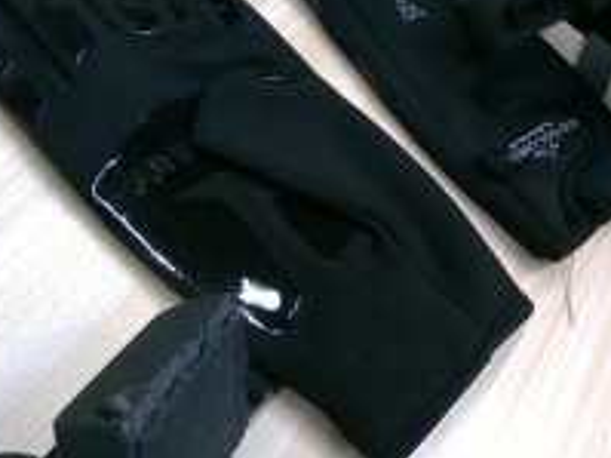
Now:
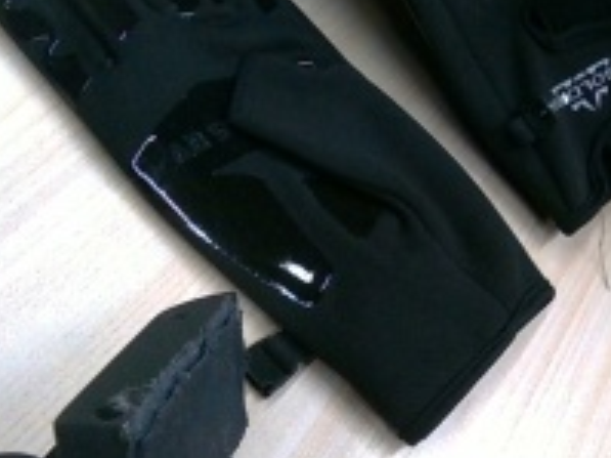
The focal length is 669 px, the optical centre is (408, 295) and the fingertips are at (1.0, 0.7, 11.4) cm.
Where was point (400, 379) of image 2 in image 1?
[374, 404]
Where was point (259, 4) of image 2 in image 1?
[223, 18]
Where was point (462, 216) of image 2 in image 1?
[437, 234]
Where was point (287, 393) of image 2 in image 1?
[256, 424]
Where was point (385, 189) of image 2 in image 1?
[357, 207]
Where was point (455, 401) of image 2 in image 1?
[431, 425]
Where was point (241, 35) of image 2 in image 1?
[204, 52]
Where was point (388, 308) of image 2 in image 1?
[359, 333]
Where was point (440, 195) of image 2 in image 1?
[415, 212]
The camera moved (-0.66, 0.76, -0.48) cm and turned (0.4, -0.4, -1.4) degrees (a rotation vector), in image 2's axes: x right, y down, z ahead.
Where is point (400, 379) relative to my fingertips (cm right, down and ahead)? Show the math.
Match in image 1: (374, 404)
Lens distortion: small
Corrected for the turn = (374, 404) rotated by (-0.4, 0.4, 1.4) degrees = (376, 408)
Parallax in y = 408 - 379 = 29 px
Pixels from centre = 408 - 295 = 113 px
Depth = (focal length * move down - pixels from centre * move ahead) / parallax = (669 * 0.76 - 113 * (-0.48)) / 29 = (508.44 - (-54.24)) / 29 = 562.68 / 29 = 19.4 cm
Right of the camera = (x - centre x) * depth / focal length = (400 - 408) * 19.4 / 669 = -0.2 cm
Down from the camera = (y - centre y) * depth / focal length = (379 - 295) * 19.4 / 669 = 2.4 cm
Offset = (right, down, depth) - fingertips = (-0.2, 2.4, 19.4) - (1.0, 0.7, 11.4) = (-1.2, 1.7, 8.0) cm
If I closed now, would that point be between the fingertips? no
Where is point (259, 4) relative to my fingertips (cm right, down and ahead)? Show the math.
Match in image 1: (223, 18)
Lens distortion: small
Corrected for the turn = (223, 18) rotated by (-0.4, 0.4, 1.4) degrees = (235, 20)
Parallax in x = 235 - 259 = -24 px
Pixels from centre = 235 - 408 = -173 px
Depth = (focal length * move right - pixels from centre * move ahead) / parallax = (669 * (-0.66) - (-173) * (-0.48)) / (-24) = (-441.54 - 83.04) / (-24) = -524.58 / (-24) = 21.9 cm
Right of the camera = (x - centre x) * depth / focal length = (259 - 408) * 21.9 / 669 = -4.9 cm
Down from the camera = (y - centre y) * depth / focal length = (4 - 295) * 21.9 / 669 = -9.5 cm
Offset = (right, down, depth) - fingertips = (-4.9, -9.5, 21.9) - (1.0, 0.7, 11.4) = (-5.9, -10.2, 10.5) cm
If I closed now, would that point be between the fingertips? no
